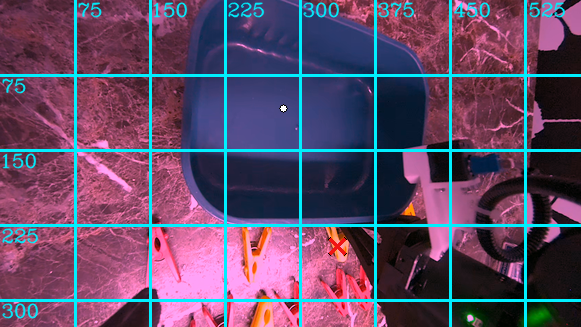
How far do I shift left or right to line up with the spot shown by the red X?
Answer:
Right: 3.3 inches.
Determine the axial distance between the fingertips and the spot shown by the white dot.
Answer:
~7.3 inches.
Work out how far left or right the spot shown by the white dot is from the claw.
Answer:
Right: 0.6 inches.
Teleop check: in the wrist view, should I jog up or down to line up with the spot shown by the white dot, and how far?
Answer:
Up: 1.0 inches.
